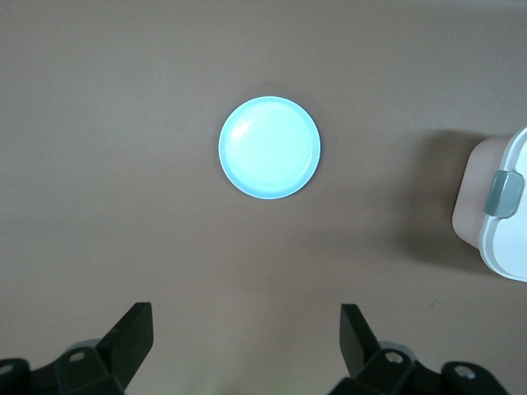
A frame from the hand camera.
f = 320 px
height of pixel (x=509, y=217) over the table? about 15.4 cm
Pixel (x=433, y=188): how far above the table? about 0.0 cm
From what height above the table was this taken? about 60.7 cm
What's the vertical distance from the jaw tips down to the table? about 45.5 cm
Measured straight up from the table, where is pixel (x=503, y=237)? about 15.3 cm
